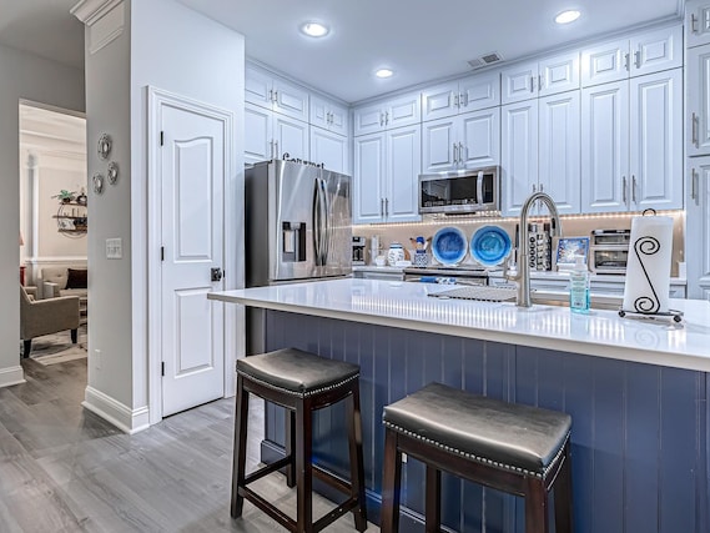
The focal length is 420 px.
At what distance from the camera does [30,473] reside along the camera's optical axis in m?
2.10

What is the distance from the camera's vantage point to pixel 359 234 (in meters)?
5.10

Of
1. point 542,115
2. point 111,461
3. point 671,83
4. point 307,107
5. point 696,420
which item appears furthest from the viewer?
point 307,107

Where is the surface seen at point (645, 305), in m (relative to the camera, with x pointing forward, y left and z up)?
(1.28, -0.89, -0.12)

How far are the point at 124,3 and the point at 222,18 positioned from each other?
630mm

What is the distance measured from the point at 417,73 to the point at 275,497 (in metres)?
3.64

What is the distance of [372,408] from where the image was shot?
5.70 feet

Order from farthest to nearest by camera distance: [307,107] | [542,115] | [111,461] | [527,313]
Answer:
[307,107]
[542,115]
[111,461]
[527,313]

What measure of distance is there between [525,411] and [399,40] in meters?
3.06

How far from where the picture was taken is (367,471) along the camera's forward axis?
1.74 m

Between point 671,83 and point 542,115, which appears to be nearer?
point 671,83

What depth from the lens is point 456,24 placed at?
3.08 m

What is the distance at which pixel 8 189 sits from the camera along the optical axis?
139 inches

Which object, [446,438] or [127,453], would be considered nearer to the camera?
[446,438]

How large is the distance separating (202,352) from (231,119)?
5.69 ft

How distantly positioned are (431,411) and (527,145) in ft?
10.1

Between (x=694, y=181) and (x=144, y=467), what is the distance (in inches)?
142

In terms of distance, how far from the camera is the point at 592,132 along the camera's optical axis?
130 inches

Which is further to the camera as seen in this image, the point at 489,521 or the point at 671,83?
the point at 671,83

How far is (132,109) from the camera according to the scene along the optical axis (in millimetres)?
2598

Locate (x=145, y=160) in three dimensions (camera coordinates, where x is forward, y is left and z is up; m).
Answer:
(2.65, 1.32, 0.67)

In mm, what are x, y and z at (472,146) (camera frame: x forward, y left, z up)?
(3895, -1087, 1110)

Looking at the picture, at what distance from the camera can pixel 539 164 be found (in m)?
3.55
